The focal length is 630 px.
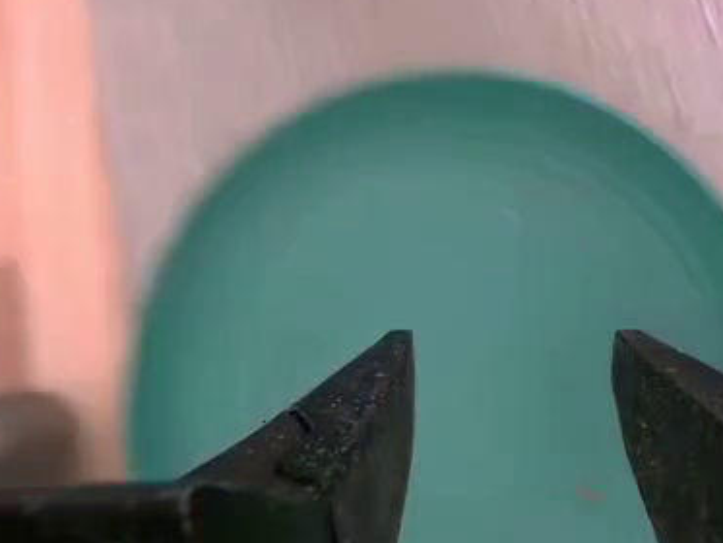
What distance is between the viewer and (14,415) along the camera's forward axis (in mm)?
295

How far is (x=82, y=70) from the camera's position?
34.0 centimetres

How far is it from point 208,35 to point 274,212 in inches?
4.21

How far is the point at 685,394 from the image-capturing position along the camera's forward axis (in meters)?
0.07

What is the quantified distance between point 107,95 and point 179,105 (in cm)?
4.2

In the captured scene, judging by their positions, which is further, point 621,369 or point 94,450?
point 94,450

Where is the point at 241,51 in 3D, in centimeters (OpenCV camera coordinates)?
(-5.7, -10.6, 31.0)

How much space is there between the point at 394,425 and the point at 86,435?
27.4 cm

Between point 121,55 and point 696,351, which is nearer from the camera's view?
point 696,351

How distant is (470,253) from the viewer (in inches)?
10.06

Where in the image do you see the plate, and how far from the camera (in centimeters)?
(471, 264), 25.5 centimeters

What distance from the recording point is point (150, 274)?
317mm

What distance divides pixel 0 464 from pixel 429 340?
0.18 m

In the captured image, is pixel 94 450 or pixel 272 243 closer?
pixel 272 243

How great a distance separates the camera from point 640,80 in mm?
245

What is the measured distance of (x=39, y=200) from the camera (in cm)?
34.3

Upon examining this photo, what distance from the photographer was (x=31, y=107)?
1.146ft

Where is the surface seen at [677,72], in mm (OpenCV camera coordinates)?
(130, -82, 240)
